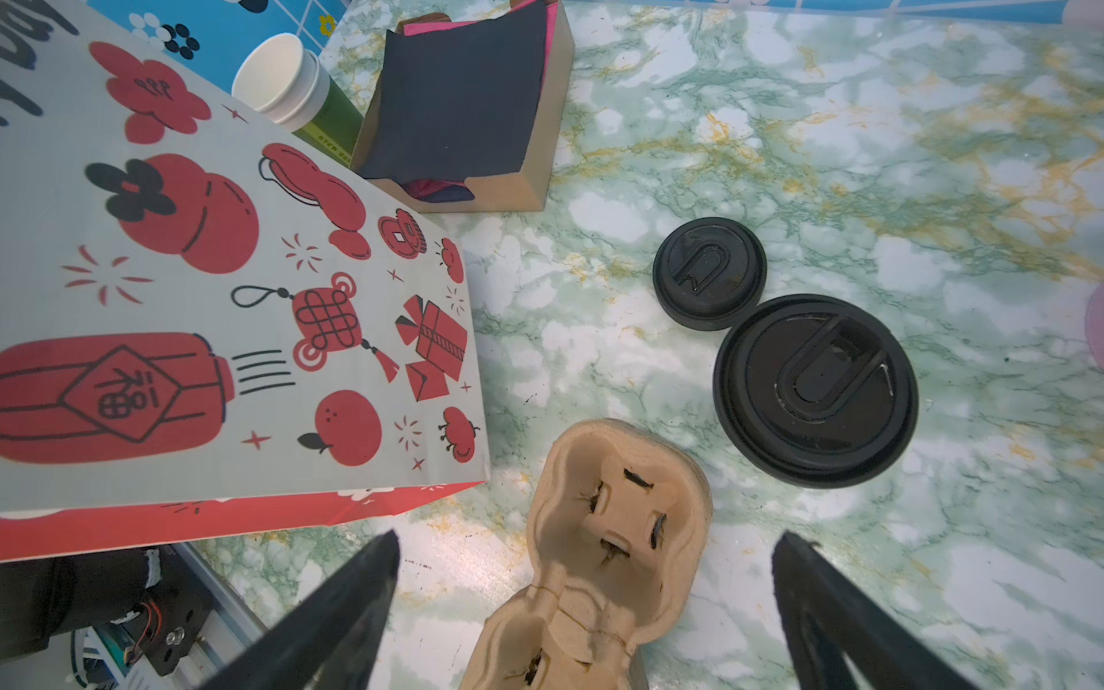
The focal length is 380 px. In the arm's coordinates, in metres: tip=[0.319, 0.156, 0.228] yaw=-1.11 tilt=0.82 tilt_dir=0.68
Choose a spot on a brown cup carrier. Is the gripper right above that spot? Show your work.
Brown cup carrier: pixel (623, 504)
Where the gripper would land: (638, 509)
Offset right in the image: about -0.011 m
Offset up in the image: about 0.003 m
Image right, in the arm's axes = (cos(yaw), sin(yaw)) = (cos(-1.11), sin(-1.11)) = (0.445, -0.896)
Image up, in the arm's axes = (-sin(yaw), cos(yaw)) = (0.896, 0.445)
Move = offset right * image right + offset up * image up = -0.011 * (0.445, -0.896) + 0.003 * (0.896, 0.445) = (-0.002, 0.011) m
Goal = tip + move = (0.319, 0.156) + (-0.002, 0.011) = (0.317, 0.167) m
Length of the move = sqrt((-0.002)^2 + 0.011^2) = 0.011 m
Lined up (within 0.02 m)? 0.011 < 0.02, so yes
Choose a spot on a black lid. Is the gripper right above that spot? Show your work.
Black lid: pixel (814, 379)
Where the gripper would land: (638, 509)
Offset right in the image: about 0.091 m
Offset up in the image: about 0.059 m
Image right, in the arm's axes = (cos(yaw), sin(yaw)) = (cos(-1.11), sin(-1.11)) = (0.445, -0.896)
Image up, in the arm's axes = (-sin(yaw), cos(yaw)) = (0.896, 0.445)
Move = offset right * image right + offset up * image up = 0.091 * (0.445, -0.896) + 0.059 * (0.896, 0.445) = (0.093, -0.055) m
Goal = tip + move = (0.319, 0.156) + (0.093, -0.055) = (0.412, 0.101) m
Length of the move = sqrt(0.093^2 + (-0.055)^2) = 0.108 m
Lined up (within 0.02 m)? 0.108 >= 0.02, so no
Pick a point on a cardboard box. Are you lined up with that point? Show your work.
Cardboard box: pixel (515, 190)
Where the gripper would land: (638, 509)
Offset right in the image: about -0.104 m
Offset up in the image: about 0.263 m
Image right, in the arm's axes = (cos(yaw), sin(yaw)) = (cos(-1.11), sin(-1.11)) = (0.445, -0.896)
Image up, in the arm's axes = (-sin(yaw), cos(yaw)) = (0.896, 0.445)
Move = offset right * image right + offset up * image up = -0.104 * (0.445, -0.896) + 0.263 * (0.896, 0.445) = (0.189, 0.210) m
Goal = tip + move = (0.319, 0.156) + (0.189, 0.210) = (0.508, 0.366) m
Length of the move = sqrt(0.189^2 + 0.210^2) = 0.283 m
Lined up (within 0.02 m)? 0.283 >= 0.02, so no
